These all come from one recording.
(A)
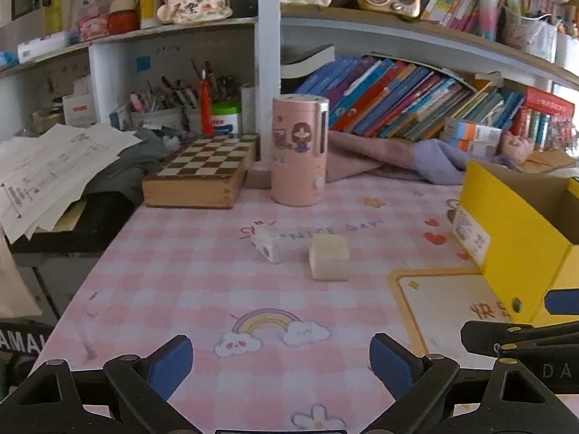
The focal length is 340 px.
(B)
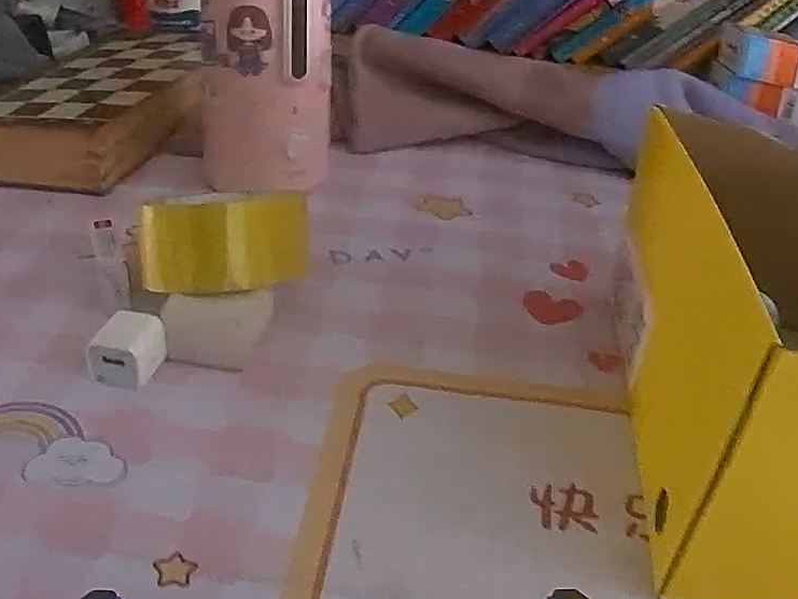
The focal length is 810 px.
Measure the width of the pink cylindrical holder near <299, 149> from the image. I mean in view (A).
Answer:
7.9 cm.
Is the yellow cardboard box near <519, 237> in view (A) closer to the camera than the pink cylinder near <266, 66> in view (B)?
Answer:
Yes.
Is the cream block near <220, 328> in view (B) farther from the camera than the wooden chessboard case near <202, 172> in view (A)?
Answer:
No.
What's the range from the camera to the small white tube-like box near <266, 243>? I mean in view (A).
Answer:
38.6 cm.
